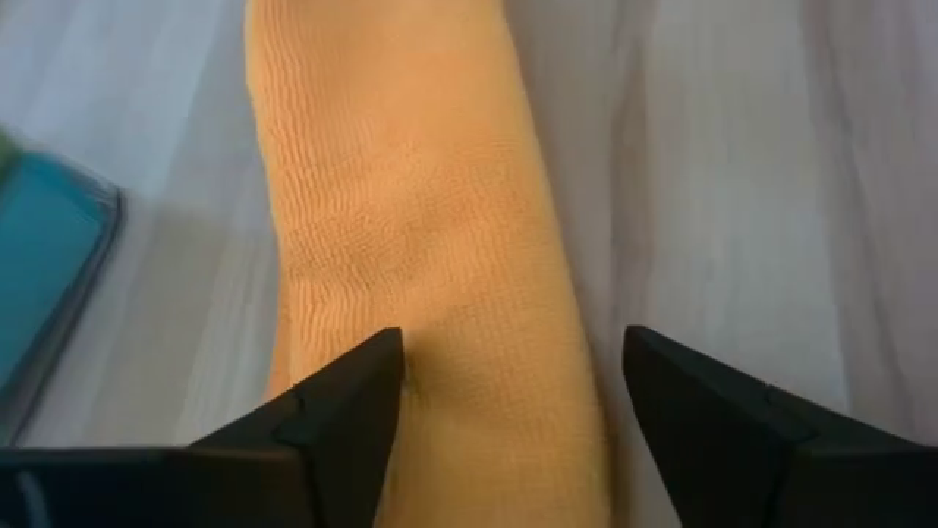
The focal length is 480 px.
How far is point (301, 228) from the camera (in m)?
0.133
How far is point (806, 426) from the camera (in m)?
0.062
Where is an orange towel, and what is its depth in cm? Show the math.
Pixel: (418, 235)
Edges: (282, 273), (562, 253)
Size in the image = √((562 - 282)² + (273 - 253)²) = 281 px
True size ≈ 7.7 cm
Depth = focal length · true size / size in the image = 480 · 7.7 / 281 = 13.2 cm
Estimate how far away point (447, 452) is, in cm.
10.7
